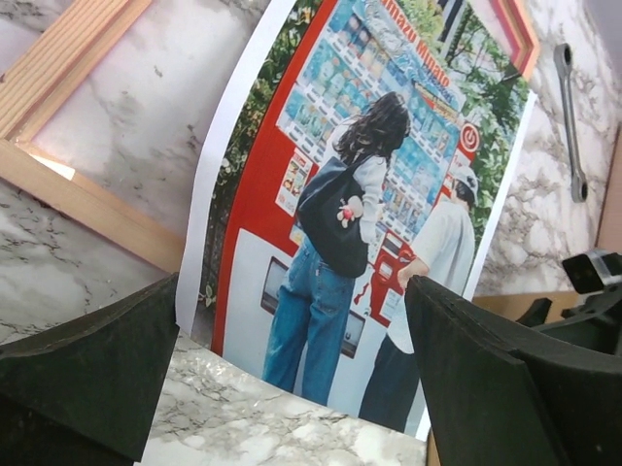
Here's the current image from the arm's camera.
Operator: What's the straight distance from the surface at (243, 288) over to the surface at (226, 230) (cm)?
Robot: 4 cm
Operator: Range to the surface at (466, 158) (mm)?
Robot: 367 mm
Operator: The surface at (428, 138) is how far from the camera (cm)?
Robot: 34 cm
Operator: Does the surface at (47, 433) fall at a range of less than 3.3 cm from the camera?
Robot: no
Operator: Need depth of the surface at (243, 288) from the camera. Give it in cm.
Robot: 23 cm
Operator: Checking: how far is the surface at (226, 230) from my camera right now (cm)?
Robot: 22 cm
